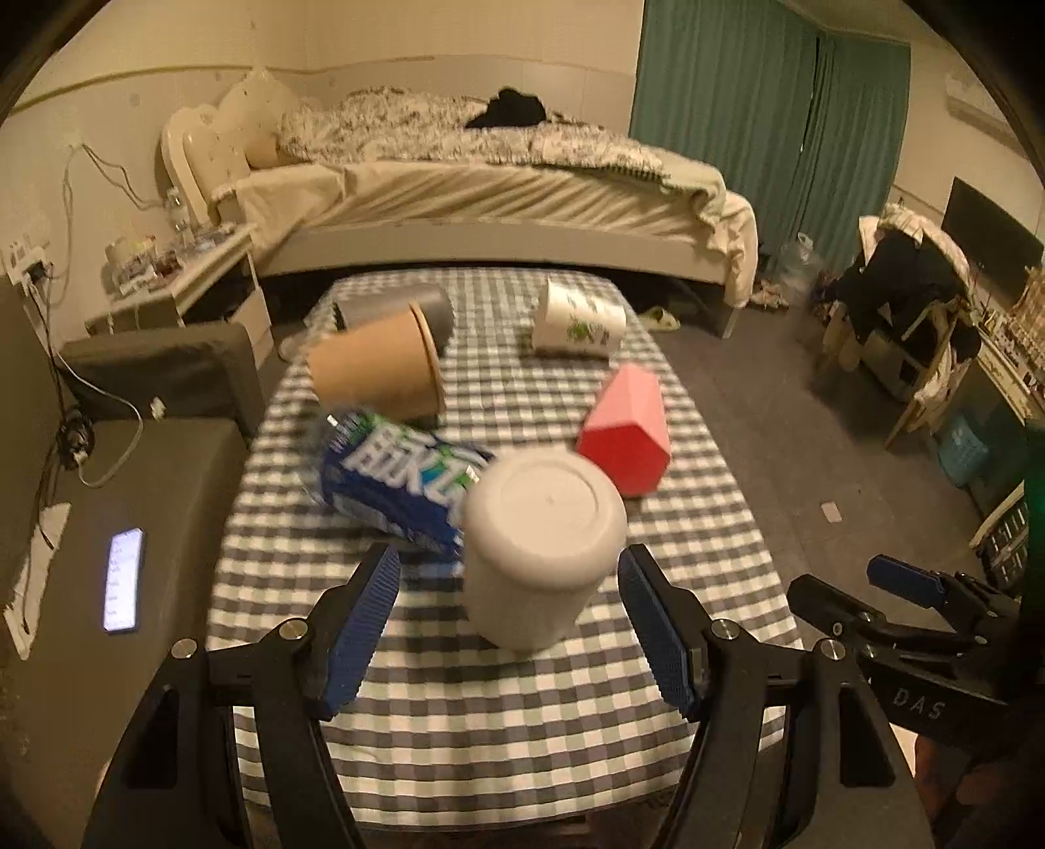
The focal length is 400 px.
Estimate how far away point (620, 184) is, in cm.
105.5
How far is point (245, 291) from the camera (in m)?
1.040
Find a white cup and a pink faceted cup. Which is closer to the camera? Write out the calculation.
White cup: at (539, 546), depth ≈ 14.2 cm
Pink faceted cup: at (627, 434), depth ≈ 24.4 cm
Compare the depths: 14.2 < 24.4
Answer: white cup
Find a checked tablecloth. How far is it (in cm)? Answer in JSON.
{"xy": [497, 693], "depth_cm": 18.7}
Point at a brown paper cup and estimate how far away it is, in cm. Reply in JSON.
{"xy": [376, 372], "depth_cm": 25.8}
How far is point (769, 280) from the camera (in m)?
2.009
